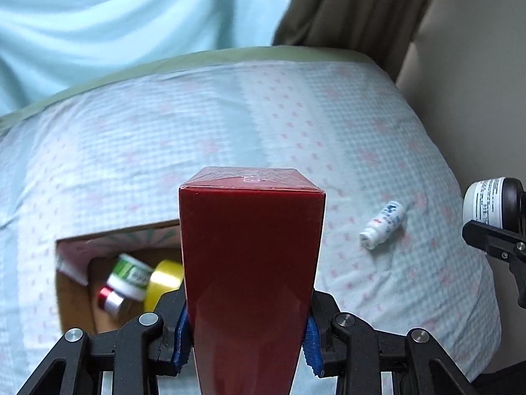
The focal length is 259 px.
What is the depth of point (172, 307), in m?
0.091
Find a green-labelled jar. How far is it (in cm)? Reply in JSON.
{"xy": [130, 276], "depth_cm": 34.8}
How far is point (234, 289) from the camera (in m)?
0.083
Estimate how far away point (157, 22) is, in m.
0.675
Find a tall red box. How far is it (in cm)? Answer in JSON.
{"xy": [251, 276], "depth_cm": 8.2}
